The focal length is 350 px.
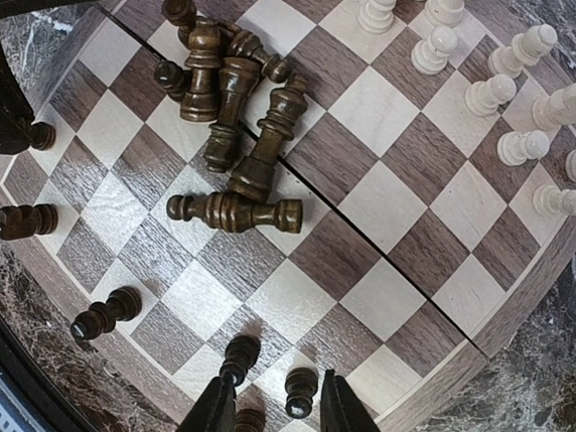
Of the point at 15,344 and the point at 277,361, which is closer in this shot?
the point at 277,361

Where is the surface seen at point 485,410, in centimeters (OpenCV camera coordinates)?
(13.0, 12.6, 17.5)

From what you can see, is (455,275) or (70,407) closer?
(455,275)

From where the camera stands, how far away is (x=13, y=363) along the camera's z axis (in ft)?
0.649

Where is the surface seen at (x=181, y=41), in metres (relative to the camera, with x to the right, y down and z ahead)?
(-0.048, -0.080, 0.140)

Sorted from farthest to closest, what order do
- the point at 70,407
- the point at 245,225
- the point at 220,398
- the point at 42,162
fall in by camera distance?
the point at 70,407 → the point at 42,162 → the point at 245,225 → the point at 220,398

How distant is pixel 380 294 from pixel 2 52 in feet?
0.661

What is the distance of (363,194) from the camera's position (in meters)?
0.146

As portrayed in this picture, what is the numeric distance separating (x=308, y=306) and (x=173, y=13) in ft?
0.449

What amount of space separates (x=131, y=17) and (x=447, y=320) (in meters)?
0.219

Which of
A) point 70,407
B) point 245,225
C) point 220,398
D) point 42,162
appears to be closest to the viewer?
point 220,398

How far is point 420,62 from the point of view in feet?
0.441

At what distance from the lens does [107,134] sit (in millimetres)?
152

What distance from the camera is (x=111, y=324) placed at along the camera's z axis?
133 mm

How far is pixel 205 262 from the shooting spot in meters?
0.153

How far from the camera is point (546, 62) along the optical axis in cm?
13.5

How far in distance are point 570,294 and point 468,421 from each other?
104 mm

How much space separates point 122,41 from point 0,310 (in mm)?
218

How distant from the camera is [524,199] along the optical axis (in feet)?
0.461

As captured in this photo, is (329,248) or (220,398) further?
(329,248)

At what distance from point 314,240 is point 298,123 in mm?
51

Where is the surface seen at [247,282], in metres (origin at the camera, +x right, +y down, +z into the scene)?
(-0.018, 0.030, 0.153)

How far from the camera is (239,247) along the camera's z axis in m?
0.151
